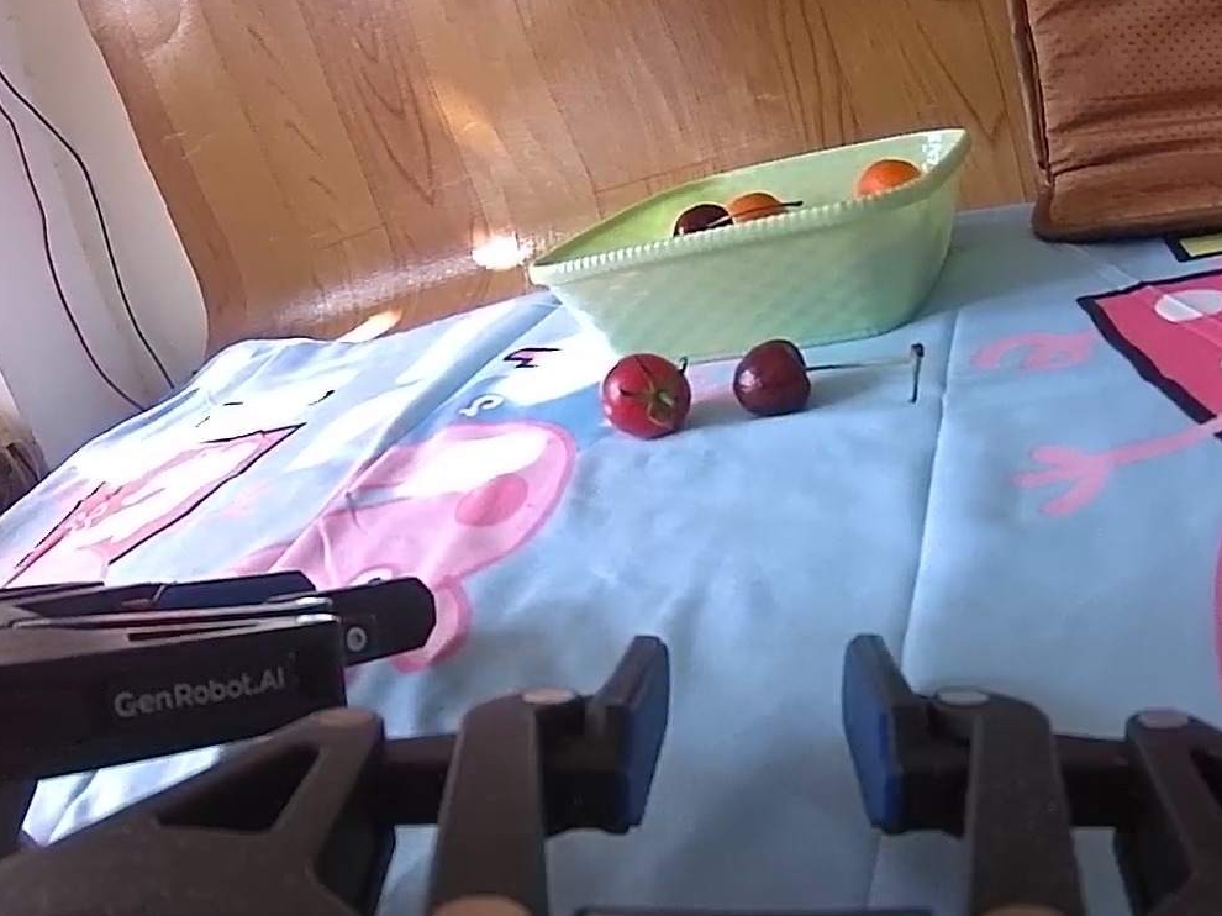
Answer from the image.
The cherry at (646, 391) measures 3.1 cm across.
From the lens, the cherry at (646, 391) is about 30.1 cm away.
In this image, the depth of the green basket at (831, 269) is roughly 32.5 cm.
